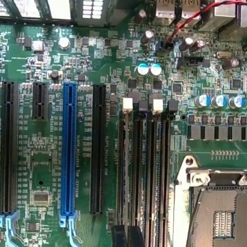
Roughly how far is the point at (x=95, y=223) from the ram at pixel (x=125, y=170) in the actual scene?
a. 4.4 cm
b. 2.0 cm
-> a. 4.4 cm
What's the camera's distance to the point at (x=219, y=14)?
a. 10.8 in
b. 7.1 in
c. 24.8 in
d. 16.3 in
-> b. 7.1 in
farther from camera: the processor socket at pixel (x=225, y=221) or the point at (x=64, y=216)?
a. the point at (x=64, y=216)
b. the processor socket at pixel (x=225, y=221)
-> b. the processor socket at pixel (x=225, y=221)
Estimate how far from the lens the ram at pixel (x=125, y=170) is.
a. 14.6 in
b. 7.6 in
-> b. 7.6 in
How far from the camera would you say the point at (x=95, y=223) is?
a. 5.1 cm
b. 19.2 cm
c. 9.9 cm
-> b. 19.2 cm
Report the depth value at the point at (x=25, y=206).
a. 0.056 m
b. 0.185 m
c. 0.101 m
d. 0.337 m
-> b. 0.185 m
